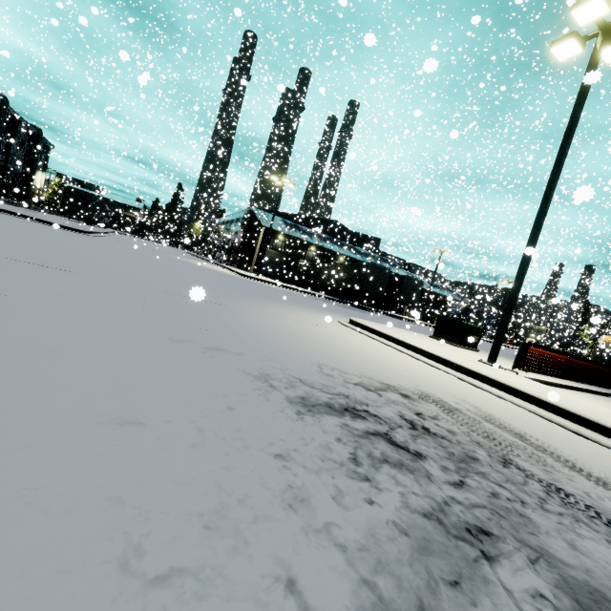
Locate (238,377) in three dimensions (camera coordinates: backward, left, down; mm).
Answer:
(-3131, 690, 739)

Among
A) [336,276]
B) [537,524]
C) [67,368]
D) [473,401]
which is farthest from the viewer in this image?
[336,276]

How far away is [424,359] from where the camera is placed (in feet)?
25.6

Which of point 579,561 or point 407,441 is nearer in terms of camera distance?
point 579,561

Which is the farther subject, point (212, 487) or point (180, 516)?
point (212, 487)

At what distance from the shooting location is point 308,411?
280 centimetres

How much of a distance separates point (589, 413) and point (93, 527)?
7.17m

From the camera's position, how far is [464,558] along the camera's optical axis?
158 cm

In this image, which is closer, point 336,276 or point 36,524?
point 36,524

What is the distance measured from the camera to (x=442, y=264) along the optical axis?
8.79 meters

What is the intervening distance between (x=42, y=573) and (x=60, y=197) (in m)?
101

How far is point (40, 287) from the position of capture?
436cm

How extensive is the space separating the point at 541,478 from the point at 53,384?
412cm

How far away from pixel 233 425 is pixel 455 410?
133 inches

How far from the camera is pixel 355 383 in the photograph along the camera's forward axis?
13.5 feet

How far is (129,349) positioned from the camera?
306 cm

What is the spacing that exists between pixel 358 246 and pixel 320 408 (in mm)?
45159

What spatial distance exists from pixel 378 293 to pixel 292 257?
16.2 m

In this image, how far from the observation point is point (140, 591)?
1015mm

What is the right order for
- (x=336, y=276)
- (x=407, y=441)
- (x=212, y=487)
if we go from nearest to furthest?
1. (x=212, y=487)
2. (x=407, y=441)
3. (x=336, y=276)

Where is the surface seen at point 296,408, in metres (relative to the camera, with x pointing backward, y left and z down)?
(-2.80, 0.08, 0.94)

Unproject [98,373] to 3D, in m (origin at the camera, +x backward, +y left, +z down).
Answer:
(-2.39, 1.62, 0.53)

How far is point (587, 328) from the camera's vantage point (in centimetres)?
6738
